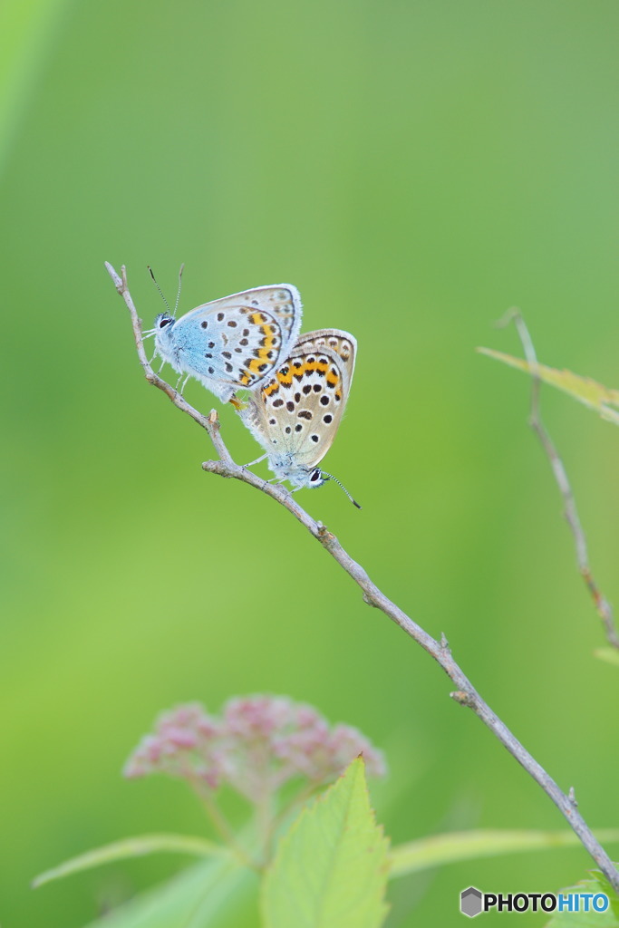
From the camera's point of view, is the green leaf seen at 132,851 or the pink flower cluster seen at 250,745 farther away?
pink flower cluster
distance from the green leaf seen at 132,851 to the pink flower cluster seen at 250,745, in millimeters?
39
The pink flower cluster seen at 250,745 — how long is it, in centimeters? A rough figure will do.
4
